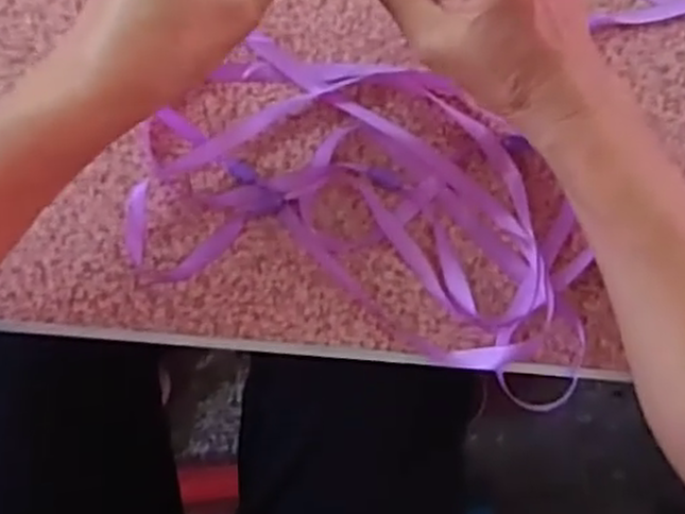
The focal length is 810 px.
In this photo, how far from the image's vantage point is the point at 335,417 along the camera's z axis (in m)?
0.51

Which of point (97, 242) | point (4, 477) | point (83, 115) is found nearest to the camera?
point (83, 115)

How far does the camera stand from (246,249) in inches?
16.29

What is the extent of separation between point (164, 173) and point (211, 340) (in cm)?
8.8

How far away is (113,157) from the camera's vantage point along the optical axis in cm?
41.6

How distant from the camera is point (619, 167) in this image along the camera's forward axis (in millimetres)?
353

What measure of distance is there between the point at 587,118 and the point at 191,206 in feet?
0.65

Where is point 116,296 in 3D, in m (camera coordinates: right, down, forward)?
(-0.112, 0.019, 0.410)

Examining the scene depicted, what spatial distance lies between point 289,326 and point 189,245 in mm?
65

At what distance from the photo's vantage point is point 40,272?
0.41 m

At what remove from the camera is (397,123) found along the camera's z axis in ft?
1.39

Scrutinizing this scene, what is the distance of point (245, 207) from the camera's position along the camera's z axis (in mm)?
415

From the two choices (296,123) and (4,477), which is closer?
(296,123)

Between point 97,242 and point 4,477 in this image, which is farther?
point 4,477

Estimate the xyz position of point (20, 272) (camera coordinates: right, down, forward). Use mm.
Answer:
(-159, 7, 408)

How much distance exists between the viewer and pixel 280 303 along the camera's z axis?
41.3 centimetres

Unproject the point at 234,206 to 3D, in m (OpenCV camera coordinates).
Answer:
(-0.055, -0.026, 0.415)

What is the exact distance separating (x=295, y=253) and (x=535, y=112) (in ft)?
0.46

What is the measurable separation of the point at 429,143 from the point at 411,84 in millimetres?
33

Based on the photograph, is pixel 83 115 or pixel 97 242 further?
pixel 97 242

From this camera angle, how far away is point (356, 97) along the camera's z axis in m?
0.43

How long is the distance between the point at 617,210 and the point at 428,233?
9.7 centimetres

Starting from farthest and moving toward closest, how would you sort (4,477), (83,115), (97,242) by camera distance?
(4,477), (97,242), (83,115)
